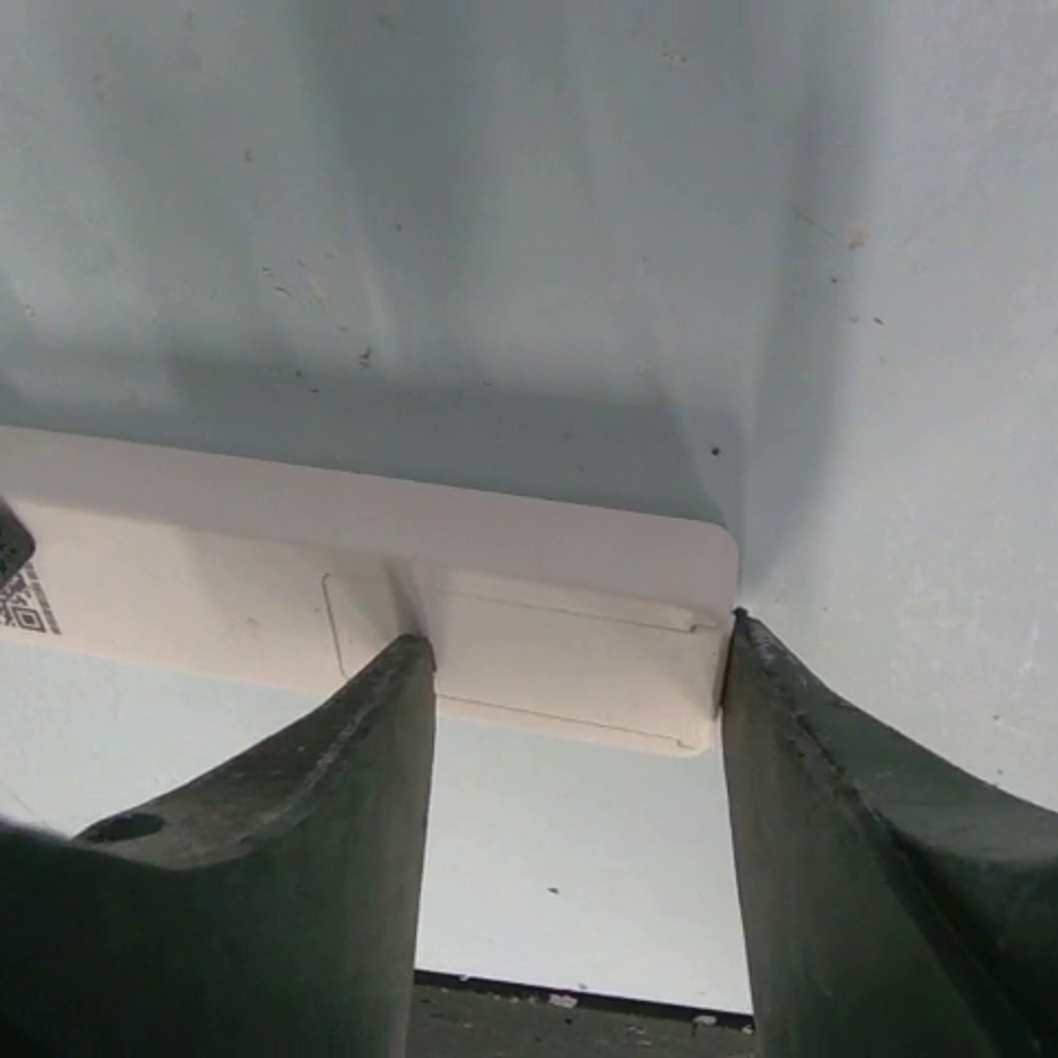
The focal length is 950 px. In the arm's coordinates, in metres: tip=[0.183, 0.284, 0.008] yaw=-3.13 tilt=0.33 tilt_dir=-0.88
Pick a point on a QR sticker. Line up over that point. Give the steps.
QR sticker: at (23, 607)
Going straight down, the gripper lands at: (575, 641)
Gap right in the image ≈ -0.087 m
Gap up in the image ≈ 0.003 m
Image right, in the arm's axes = (cos(yaw), sin(yaw)) = (cos(-3.13), sin(-3.13)) = (-1.000, -0.012)
Image up, in the arm's axes = (-sin(yaw), cos(yaw)) = (0.012, -1.000)
Move = gap right × image right + gap up × image up = -0.087 × (-1.000, -0.012) + 0.003 × (0.012, -1.000) = (0.087, -0.002) m
New position = tip + move = (0.183, 0.284) + (0.087, -0.002) = (0.270, 0.282) m
Length of the move = √(0.087² + (-0.002)²) = 0.087 m
Lined up before the move (within 0.02 m)? 0.087 ≥ 0.02, so no
